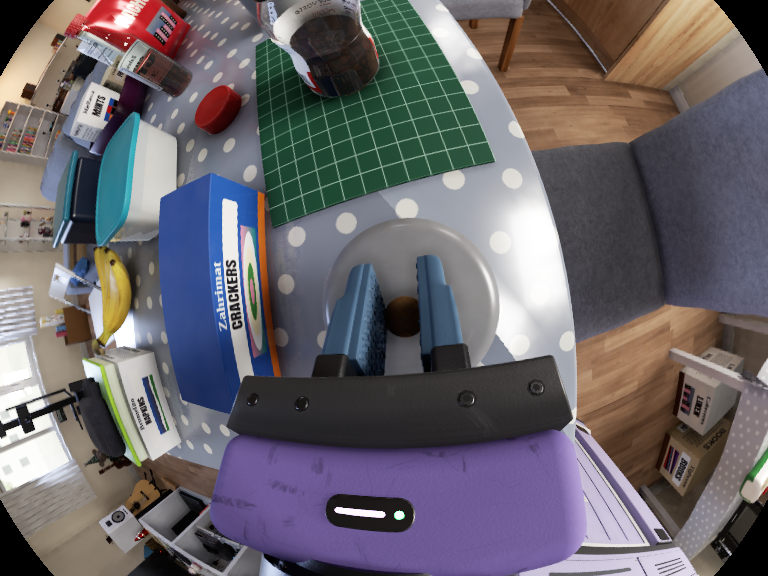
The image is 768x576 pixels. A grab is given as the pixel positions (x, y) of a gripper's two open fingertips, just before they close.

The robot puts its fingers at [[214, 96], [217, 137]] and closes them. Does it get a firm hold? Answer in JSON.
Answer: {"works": true}

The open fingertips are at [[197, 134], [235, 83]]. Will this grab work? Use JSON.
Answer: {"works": true}

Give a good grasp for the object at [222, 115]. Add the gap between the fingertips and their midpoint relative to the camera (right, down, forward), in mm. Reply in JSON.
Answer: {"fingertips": [[202, 137], [240, 85]], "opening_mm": 84, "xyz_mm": [-211, -229, 242]}

